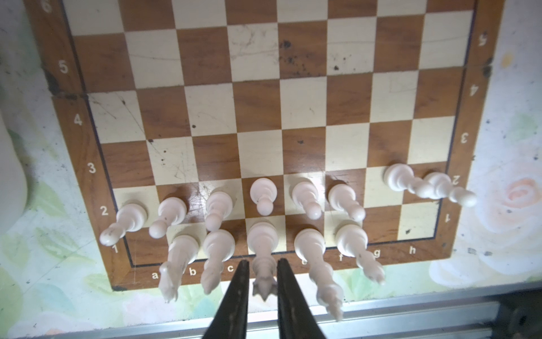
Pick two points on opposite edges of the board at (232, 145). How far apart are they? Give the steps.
Real span ≈ 23.9 cm
Opposite edges: (66, 145), (474, 145)
Apparent span = 474 − 66 = 408 px
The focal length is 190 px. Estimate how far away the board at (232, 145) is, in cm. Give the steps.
Distance = focal length × real span ÷ apparent span = 190 × 23.9 ÷ 408 = 11.1 cm
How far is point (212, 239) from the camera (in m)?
0.117
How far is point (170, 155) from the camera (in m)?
0.110
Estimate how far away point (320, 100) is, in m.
0.106
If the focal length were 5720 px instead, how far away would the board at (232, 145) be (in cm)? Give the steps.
Distance = focal length × real span ÷ apparent span = 5720 × 23.9 ÷ 408 = 335.1 cm
